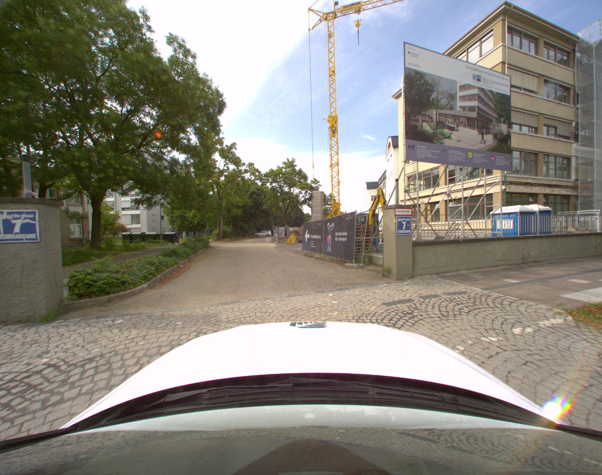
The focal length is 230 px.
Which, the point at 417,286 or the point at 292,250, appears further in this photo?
the point at 292,250

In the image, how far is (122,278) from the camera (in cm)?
486

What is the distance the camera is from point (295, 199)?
3754 centimetres

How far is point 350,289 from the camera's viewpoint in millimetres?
5485

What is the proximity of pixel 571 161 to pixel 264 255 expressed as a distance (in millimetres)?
34974

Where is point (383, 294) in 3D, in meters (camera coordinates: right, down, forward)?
(1.72, 1.26, 4.96)

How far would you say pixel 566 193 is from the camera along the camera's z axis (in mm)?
24450

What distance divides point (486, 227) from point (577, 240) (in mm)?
3740

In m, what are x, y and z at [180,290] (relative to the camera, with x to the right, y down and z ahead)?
(-3.11, 1.35, 5.61)

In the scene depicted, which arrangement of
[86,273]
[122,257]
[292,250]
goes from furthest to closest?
[292,250] > [122,257] > [86,273]

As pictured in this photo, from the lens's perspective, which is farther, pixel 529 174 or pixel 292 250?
pixel 529 174

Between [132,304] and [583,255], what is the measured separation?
15520mm

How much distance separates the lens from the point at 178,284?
20.7ft

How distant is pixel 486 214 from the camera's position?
881 cm

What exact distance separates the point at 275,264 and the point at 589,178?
114 feet

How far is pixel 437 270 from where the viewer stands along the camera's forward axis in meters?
6.62

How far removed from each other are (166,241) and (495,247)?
91.1 feet

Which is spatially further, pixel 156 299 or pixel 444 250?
pixel 444 250

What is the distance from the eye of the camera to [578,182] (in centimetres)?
2524

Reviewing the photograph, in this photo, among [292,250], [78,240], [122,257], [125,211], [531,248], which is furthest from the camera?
[125,211]

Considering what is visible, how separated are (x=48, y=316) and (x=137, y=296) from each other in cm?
131

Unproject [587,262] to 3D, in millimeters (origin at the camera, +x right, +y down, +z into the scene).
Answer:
(10236, 932, 8154)

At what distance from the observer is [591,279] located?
5.86 meters
